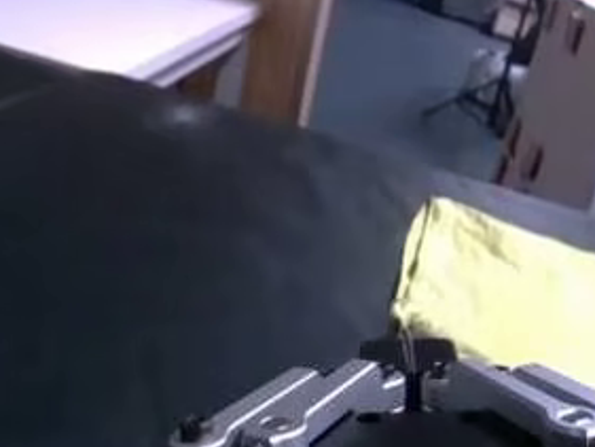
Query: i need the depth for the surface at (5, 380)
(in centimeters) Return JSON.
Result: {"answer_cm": 30.5}
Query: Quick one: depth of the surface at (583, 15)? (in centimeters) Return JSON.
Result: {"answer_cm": 139.0}
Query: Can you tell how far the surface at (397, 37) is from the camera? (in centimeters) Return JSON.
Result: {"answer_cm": 479.9}
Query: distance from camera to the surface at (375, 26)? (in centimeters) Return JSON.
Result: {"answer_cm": 491.6}
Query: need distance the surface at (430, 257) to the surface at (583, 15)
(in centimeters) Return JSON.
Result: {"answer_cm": 115.9}
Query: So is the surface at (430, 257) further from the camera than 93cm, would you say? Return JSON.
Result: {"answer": false}
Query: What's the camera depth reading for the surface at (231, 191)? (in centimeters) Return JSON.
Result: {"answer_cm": 49.7}
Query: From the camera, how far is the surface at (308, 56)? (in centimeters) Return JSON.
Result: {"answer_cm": 108.1}
